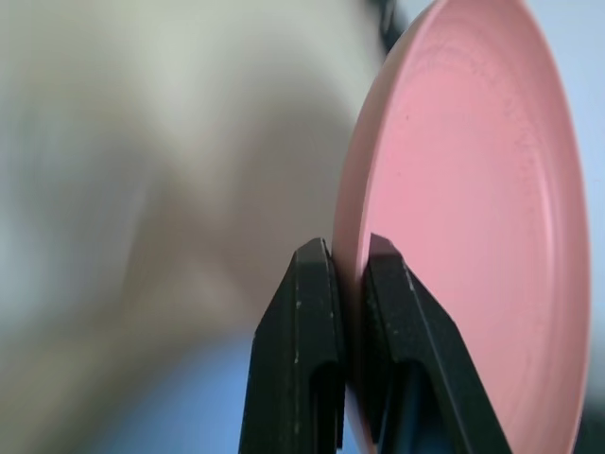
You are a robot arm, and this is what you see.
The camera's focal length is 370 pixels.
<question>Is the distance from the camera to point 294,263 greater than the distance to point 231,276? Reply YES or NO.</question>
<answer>NO</answer>
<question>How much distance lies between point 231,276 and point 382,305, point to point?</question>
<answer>13.4cm</answer>
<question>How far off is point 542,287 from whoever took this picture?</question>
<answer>20.9cm</answer>
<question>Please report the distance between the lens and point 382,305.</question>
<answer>6.6cm</answer>
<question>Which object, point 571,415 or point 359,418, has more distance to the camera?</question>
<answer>point 571,415</answer>
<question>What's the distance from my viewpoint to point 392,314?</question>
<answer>6.5cm</answer>
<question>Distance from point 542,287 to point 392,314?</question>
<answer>18.9cm</answer>
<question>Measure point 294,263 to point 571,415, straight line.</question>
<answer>19.7cm</answer>
